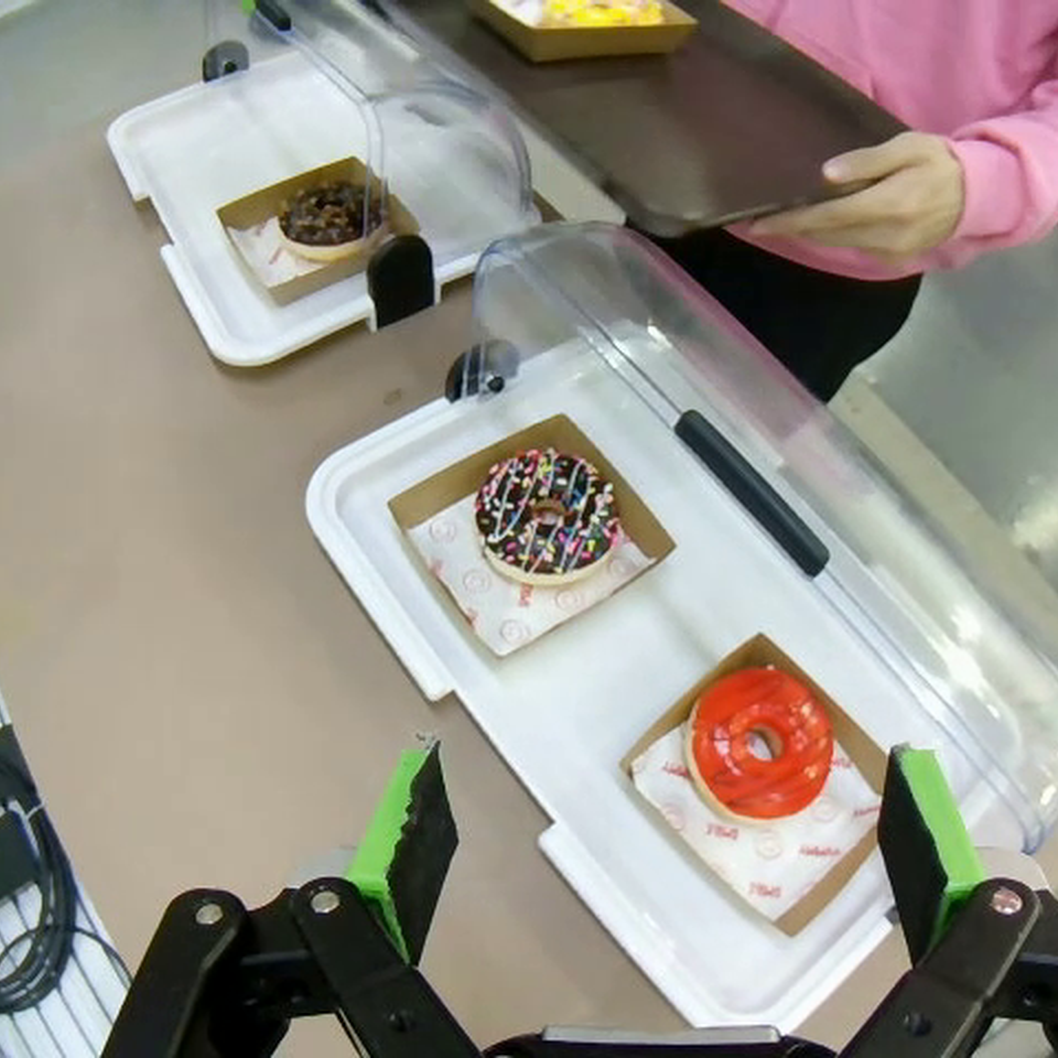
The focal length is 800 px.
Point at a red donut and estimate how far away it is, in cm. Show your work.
Position in the image: (763, 706)
Edge pixels: (759, 668), (759, 818)
Span in the image = 818 - 668 = 150 px
Actual span ≈ 9.2 cm
Distance from the camera = focal length · actual span / span in the image = 800 · 9.2 / 150 = 49.1 cm
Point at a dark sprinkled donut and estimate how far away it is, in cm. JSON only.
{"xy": [322, 214], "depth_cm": 60.6}
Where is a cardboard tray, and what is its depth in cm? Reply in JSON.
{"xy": [759, 651], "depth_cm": 49.5}
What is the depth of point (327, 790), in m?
0.427
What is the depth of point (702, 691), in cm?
47.9
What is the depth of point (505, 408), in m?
0.571
